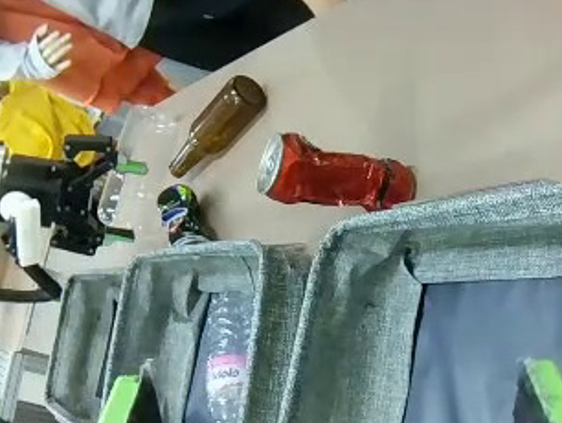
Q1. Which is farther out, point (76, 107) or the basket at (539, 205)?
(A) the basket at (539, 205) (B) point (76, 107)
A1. B

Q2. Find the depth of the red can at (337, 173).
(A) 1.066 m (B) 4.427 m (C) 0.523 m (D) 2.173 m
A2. C

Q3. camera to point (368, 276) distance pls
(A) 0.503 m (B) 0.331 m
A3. A

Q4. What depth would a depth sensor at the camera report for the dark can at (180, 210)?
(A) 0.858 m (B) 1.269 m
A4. A

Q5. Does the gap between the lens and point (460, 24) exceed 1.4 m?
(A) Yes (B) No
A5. B

